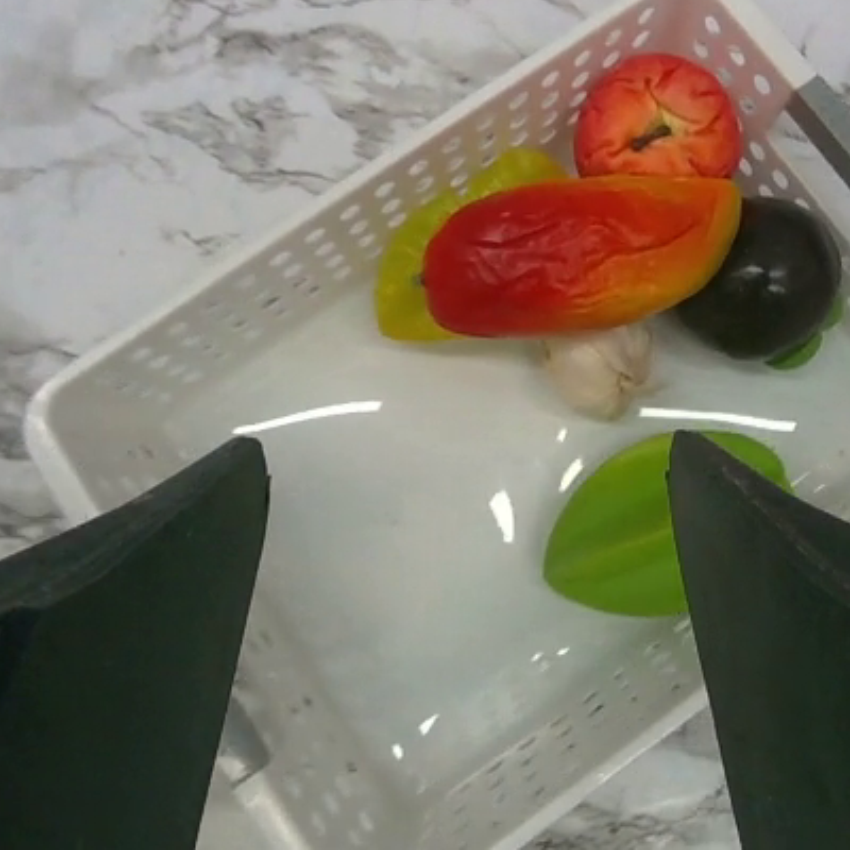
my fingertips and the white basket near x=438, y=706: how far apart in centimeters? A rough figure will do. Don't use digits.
twenty-three centimetres
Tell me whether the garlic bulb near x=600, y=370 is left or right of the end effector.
right
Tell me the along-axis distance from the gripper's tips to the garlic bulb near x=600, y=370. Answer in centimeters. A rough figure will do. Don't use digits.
twelve centimetres
